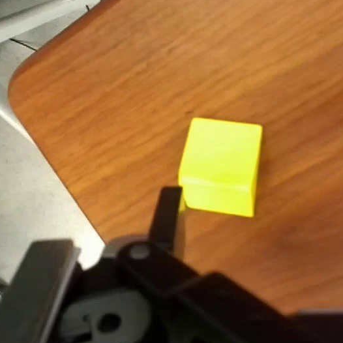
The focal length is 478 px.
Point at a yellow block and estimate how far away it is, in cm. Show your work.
Location: (221, 168)
Opposite edges: (213, 212), (224, 121)
Span in the image = sqrt((224 - 213)**2 + (212 - 121)**2) = 92 px
True span ~ 3.7 cm
Depth = focal length * true span / span in the image = 478 * 3.7 / 92 = 19.2 cm
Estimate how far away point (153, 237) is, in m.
0.124
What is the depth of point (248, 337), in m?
0.080
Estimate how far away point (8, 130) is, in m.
1.067
